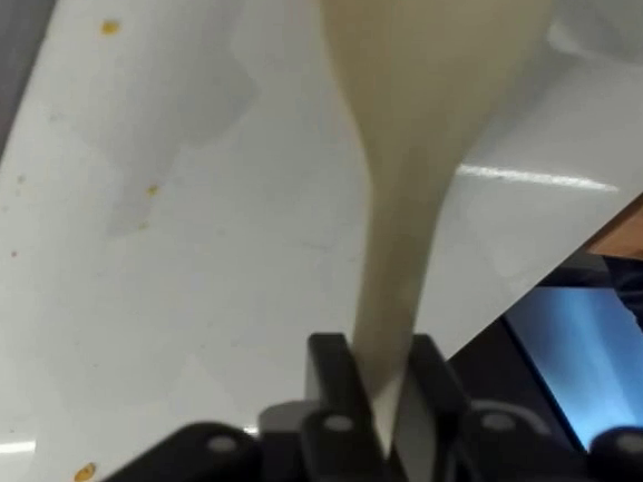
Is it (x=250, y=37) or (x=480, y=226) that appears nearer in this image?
(x=250, y=37)

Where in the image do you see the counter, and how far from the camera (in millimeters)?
(157,288), 211 millimeters

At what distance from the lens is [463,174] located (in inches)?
8.80

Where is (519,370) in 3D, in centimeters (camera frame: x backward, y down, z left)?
(-206.2, 32.0, -48.0)

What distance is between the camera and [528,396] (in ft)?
6.528

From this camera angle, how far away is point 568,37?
0.185 m

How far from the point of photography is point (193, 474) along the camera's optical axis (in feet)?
0.356

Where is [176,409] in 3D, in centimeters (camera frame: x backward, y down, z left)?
(-27.4, 5.8, 5.0)

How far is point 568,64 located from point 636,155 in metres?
0.060

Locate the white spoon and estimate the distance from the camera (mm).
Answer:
[411, 159], 146 mm

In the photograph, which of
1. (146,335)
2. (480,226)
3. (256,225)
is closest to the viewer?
(256,225)

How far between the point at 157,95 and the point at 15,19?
0.033 metres

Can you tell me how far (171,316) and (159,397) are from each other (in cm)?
5.0

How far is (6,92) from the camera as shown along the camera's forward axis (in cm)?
14.3

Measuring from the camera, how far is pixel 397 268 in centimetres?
15.1

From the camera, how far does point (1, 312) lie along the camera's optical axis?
0.634 ft

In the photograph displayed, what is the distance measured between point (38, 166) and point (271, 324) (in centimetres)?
10.7

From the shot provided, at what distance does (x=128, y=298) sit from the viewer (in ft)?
0.689

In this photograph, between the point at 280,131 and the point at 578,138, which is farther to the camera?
the point at 578,138
